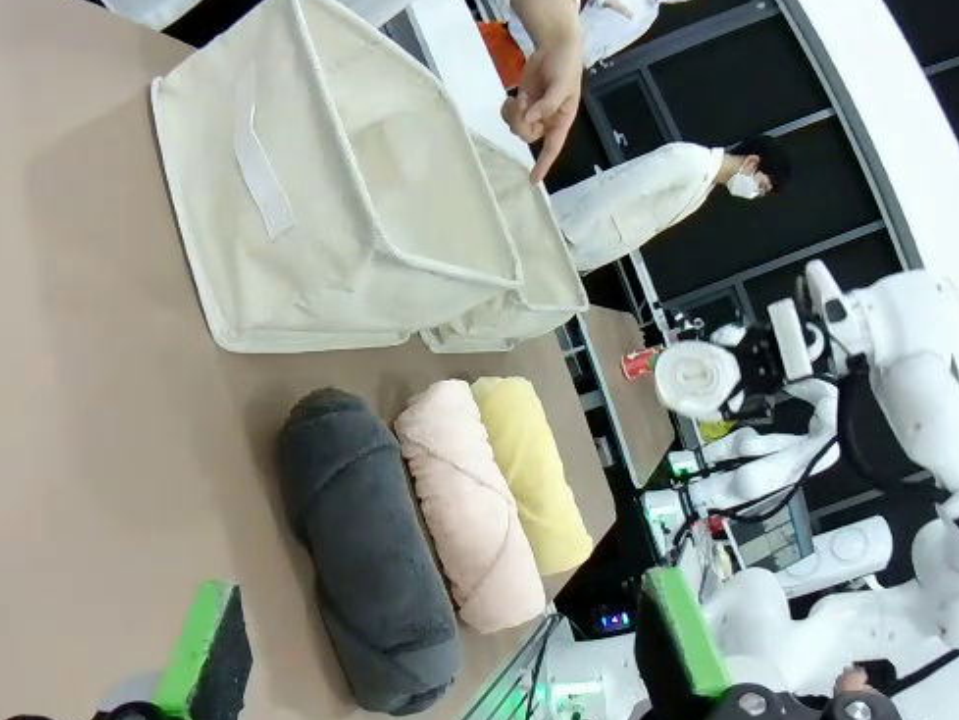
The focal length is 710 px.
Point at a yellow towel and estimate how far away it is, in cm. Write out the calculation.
Position in the image: (526, 454)
Endpoints: (498, 378), (569, 567)
Size in the image = √((569 − 498)² + (567 − 378)²) = 202 px
True size ≈ 21.3 cm
Depth = focal length × true size ÷ size in the image = 710 × 21.3 ÷ 202 = 74.9 cm
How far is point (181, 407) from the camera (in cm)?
39.8
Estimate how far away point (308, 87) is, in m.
0.403
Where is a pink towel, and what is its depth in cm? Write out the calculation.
Position in the image: (461, 487)
Endpoints: (427, 390), (511, 625)
Size in the image = √((511 − 427)² + (625 − 390)²) = 250 px
True size ≈ 20.8 cm
Depth = focal length × true size ÷ size in the image = 710 × 20.8 ÷ 250 = 59.1 cm
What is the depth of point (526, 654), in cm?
102.9
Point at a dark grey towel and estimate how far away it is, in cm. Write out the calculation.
Position in the image: (387, 615)
Endpoints: (314, 392), (419, 709)
Size in the image = √((419 − 314)² + (709 − 392)²) = 334 px
True size ≈ 21.3 cm
Depth = focal length × true size ÷ size in the image = 710 × 21.3 ÷ 334 = 45.3 cm
